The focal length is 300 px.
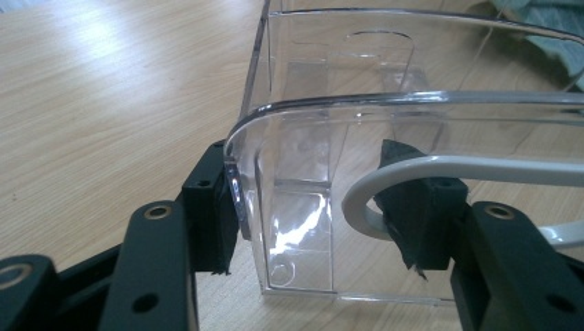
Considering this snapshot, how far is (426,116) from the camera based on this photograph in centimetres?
7.7

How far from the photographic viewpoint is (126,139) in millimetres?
242

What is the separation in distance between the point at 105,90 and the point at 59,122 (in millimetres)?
48

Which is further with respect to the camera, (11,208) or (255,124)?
(11,208)

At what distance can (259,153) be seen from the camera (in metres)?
0.087

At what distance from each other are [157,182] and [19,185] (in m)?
0.097

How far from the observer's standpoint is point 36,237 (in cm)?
19.0

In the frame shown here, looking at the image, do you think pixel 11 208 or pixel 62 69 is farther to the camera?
pixel 62 69

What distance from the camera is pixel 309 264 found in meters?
0.184

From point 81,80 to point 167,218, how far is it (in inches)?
11.42

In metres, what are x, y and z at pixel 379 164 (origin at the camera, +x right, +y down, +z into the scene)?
(0.026, 0.000, 0.088)

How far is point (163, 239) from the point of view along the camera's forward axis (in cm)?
6.6

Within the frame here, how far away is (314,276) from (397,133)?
0.127 metres

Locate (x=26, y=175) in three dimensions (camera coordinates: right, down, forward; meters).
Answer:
(-0.195, 0.007, 0.218)

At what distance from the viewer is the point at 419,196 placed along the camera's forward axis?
0.083m

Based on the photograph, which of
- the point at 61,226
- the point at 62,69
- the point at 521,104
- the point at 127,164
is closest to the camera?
the point at 521,104

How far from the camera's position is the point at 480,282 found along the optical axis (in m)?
0.071
